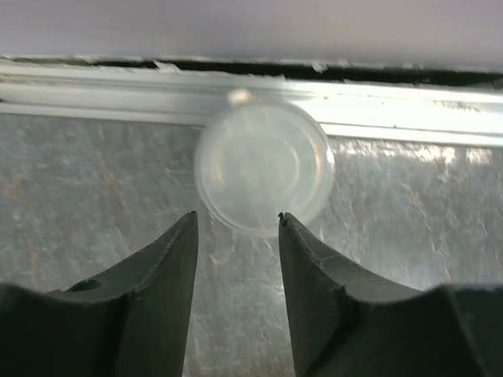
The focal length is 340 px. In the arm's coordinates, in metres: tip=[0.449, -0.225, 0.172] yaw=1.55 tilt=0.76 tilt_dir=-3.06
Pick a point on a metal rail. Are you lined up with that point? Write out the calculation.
Metal rail: pixel (400, 107)
Spot straight below the gripper: (241, 217)
Error right in the picture ≈ 0.139 m
Error up in the picture ≈ 0.071 m
Picture right, in the arm's axes = (cos(yaw), sin(yaw)) = (cos(1.55), sin(1.55)) = (0.021, 1.000)
Picture up, in the arm's axes = (-sin(yaw), cos(yaw)) = (-1.000, 0.021)
Move = error right * picture right + error up * picture up = 0.139 * (0.021, 1.000) + 0.071 * (-1.000, 0.021) = (-0.068, 0.140) m
New position = tip + move = (0.449, -0.225) + (-0.068, 0.140) = (0.381, -0.085) m
Distance to move = sqrt((-0.068)^2 + 0.140^2) = 0.156 m
Lined up (within 0.02 m)? 0.156 >= 0.02, so no
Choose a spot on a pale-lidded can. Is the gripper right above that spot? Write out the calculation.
Pale-lidded can: pixel (262, 165)
Spot straight below the gripper: (241, 217)
Error right in the picture ≈ 0.010 m
Error up in the picture ≈ 0.025 m
Picture right, in the arm's axes = (cos(yaw), sin(yaw)) = (cos(1.55), sin(1.55)) = (0.021, 1.000)
Picture up, in the arm's axes = (-sin(yaw), cos(yaw)) = (-1.000, 0.021)
Move = error right * picture right + error up * picture up = 0.010 * (0.021, 1.000) + 0.025 * (-1.000, 0.021) = (-0.025, 0.011) m
New position = tip + move = (0.449, -0.225) + (-0.025, 0.011) = (0.424, -0.214) m
Distance to move = sqrt((-0.025)^2 + 0.011^2) = 0.027 m
Lined up (within 0.02 m)? 0.027 >= 0.02, so no
